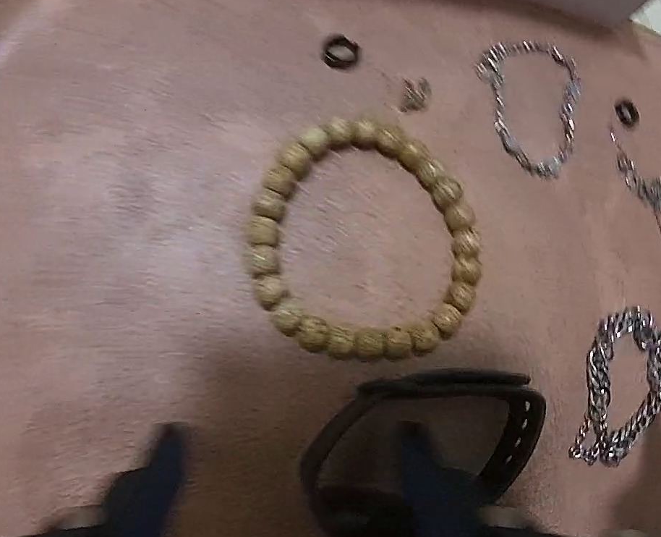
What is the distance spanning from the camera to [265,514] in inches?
4.28

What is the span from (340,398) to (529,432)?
5.9cm

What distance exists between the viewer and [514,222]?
131mm

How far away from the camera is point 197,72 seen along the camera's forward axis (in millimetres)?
125

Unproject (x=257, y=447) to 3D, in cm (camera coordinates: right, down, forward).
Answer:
(-1.9, 4.8, 11.2)

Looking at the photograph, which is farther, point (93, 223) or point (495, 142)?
point (495, 142)

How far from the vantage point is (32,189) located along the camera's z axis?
0.11m

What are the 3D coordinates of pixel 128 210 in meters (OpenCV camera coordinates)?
(-0.057, -0.017, 0.116)

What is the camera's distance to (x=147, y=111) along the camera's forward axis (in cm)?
12.1

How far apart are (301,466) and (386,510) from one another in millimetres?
26

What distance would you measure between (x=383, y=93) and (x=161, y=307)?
93 millimetres

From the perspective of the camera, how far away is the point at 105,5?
0.12 m

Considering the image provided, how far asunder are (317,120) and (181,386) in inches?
3.37

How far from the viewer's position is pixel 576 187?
13.7 centimetres

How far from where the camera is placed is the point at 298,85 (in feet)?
0.42

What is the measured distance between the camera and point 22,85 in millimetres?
116

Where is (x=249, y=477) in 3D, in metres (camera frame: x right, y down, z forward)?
(-0.021, 0.057, 0.110)

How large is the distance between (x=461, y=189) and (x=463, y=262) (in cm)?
2.2

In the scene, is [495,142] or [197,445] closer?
[197,445]
